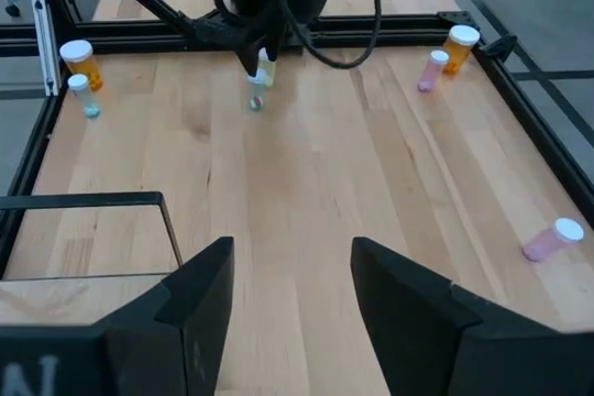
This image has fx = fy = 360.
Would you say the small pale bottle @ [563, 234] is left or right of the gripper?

right

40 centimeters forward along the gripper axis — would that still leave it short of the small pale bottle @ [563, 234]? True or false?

false

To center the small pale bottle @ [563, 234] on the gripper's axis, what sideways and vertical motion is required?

31.2 centimeters to the right, 11.4 centimeters down

